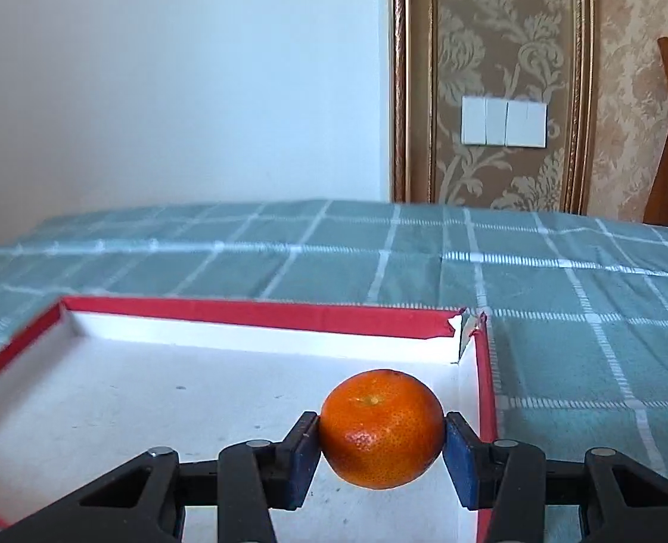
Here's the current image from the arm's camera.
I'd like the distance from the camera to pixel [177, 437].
221 mm.

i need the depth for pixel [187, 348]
297 mm.

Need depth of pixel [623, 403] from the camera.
217 mm.

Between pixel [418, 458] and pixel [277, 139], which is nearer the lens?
Pixel [418, 458].

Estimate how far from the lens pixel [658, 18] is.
700 mm.

